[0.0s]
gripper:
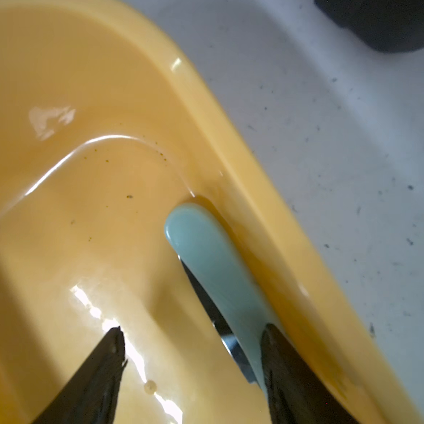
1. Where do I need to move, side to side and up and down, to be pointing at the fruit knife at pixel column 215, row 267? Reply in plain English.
Shift 10 mm right and 21 mm up.
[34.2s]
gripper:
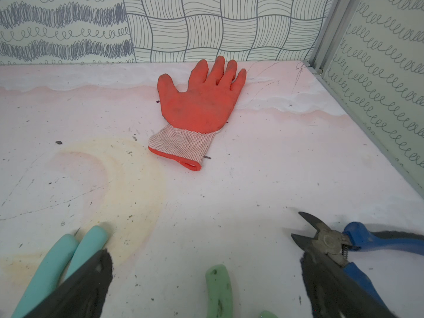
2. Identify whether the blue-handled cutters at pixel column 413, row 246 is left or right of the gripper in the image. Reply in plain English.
Looks like right.
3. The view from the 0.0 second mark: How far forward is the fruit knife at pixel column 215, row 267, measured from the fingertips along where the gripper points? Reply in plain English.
16 mm in the pointing direction.
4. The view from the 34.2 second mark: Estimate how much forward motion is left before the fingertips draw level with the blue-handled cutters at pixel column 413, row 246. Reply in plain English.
Roughly 50 mm.
